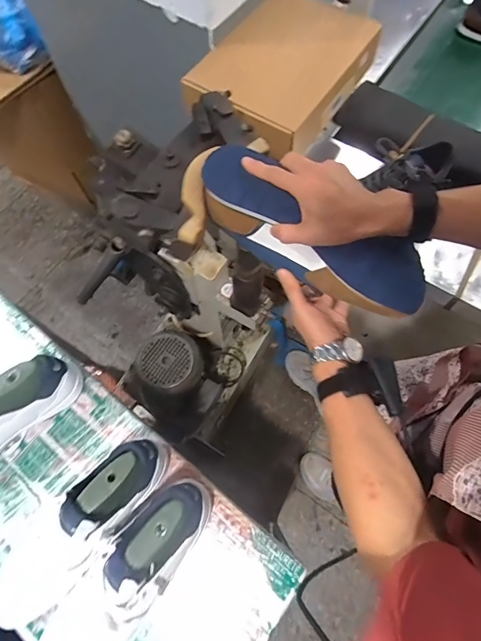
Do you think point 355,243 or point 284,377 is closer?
point 355,243

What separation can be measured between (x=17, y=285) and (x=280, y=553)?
4.833 ft

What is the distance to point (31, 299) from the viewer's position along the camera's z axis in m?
1.592

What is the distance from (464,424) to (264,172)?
355 mm

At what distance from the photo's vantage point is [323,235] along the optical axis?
425 millimetres

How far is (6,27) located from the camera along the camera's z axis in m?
1.034

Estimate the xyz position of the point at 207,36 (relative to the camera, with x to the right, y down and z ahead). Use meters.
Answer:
(-0.064, -0.561, 0.731)

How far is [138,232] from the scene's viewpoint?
0.482 metres

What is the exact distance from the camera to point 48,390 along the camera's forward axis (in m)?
0.646

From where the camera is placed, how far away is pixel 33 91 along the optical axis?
116.8 cm

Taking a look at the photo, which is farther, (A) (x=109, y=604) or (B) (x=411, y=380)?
(B) (x=411, y=380)

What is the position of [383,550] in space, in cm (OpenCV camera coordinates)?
(12.1, 19.3, 34.6)

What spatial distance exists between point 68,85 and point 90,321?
0.836 meters

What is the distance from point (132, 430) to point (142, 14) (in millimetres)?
848

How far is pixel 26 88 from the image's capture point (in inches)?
44.95

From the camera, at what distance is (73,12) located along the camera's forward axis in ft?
2.935

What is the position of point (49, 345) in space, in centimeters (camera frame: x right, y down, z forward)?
(-36.3, 4.5, 75.7)

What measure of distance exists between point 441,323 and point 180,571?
2.219 ft

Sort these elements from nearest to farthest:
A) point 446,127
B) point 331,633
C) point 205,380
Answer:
point 446,127 < point 205,380 < point 331,633

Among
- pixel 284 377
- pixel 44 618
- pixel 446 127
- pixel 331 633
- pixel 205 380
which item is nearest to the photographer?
pixel 44 618

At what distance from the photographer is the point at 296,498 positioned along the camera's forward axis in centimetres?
133.3

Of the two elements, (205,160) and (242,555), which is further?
(242,555)

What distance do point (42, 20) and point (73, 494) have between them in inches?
45.24
